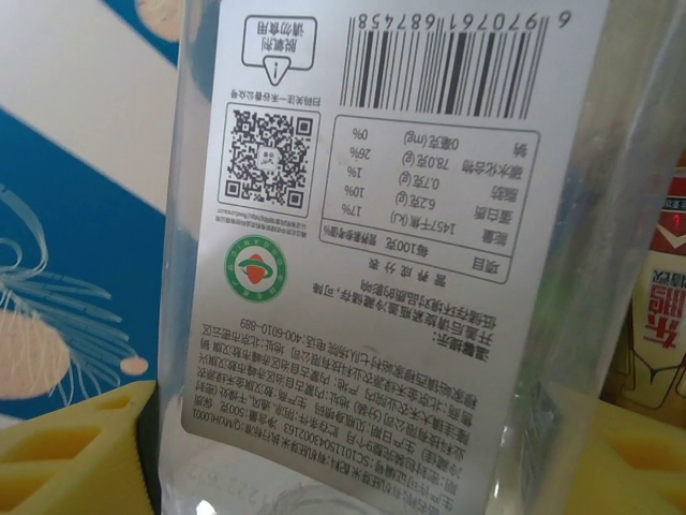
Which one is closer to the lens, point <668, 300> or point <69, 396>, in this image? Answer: Point <668, 300>.
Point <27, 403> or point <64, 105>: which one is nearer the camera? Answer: Point <64, 105>.
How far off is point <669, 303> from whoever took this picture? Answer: 19.6 centimetres.
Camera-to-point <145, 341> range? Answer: 53.4 centimetres.
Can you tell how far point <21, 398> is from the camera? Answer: 56.0 centimetres.
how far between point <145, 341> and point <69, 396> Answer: 15.6 centimetres.
